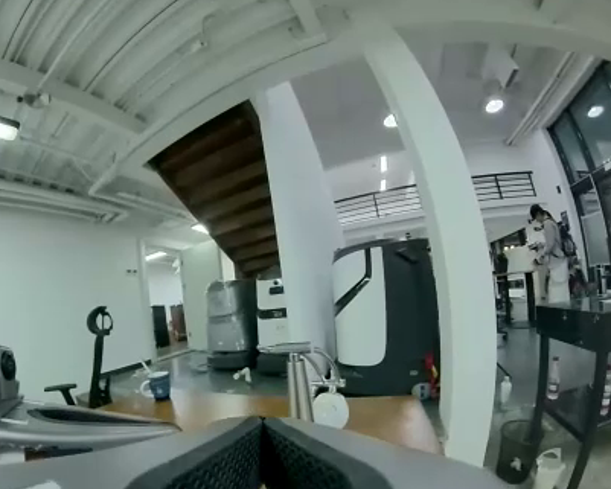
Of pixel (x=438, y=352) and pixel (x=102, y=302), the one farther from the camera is pixel (x=102, y=302).
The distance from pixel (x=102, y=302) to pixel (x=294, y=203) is 2.6 m.
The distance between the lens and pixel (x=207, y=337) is 2.2 m.
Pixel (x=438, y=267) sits 1.0 m from the camera.
